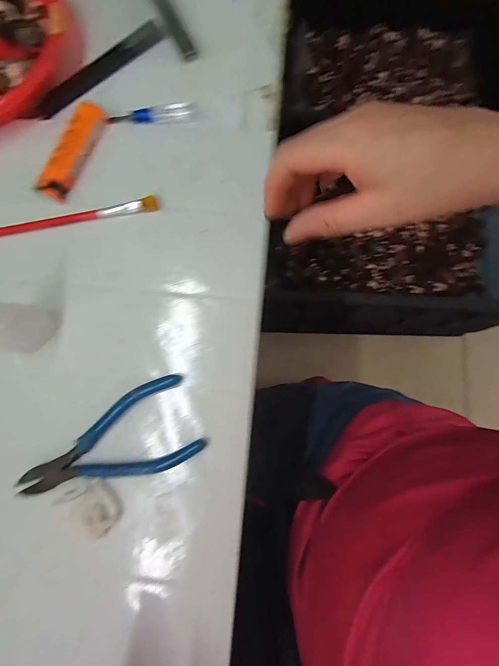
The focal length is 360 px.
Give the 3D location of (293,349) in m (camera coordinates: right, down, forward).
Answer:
(0.123, 0.046, 0.993)

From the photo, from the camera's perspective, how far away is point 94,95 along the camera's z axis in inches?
11.07

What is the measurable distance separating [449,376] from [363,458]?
81.7cm

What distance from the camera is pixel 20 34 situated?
281 mm

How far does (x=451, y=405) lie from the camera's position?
101.1 centimetres

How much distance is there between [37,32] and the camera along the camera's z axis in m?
0.28

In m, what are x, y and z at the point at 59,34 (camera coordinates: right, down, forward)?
(-0.148, -0.233, 0.279)

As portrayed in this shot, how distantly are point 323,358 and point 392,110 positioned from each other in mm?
833

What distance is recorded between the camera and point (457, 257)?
2.493ft

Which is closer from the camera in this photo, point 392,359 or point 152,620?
point 152,620

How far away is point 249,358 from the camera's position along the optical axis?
256 millimetres

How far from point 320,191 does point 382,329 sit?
0.71 metres

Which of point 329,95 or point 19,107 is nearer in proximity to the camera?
point 19,107

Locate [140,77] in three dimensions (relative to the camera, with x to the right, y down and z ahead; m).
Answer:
(-0.089, -0.209, 0.292)

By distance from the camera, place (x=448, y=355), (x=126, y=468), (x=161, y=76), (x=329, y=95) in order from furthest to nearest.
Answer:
1. (x=448, y=355)
2. (x=329, y=95)
3. (x=161, y=76)
4. (x=126, y=468)

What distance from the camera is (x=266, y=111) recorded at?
0.947ft

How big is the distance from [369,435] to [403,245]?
0.50m

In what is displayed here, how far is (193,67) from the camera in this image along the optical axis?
296mm

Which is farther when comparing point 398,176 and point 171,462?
point 171,462

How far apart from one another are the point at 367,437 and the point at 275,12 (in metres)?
0.39

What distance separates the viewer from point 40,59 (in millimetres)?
272

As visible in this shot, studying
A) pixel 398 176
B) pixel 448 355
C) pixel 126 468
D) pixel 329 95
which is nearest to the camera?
pixel 398 176

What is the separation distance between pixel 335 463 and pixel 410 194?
0.884ft
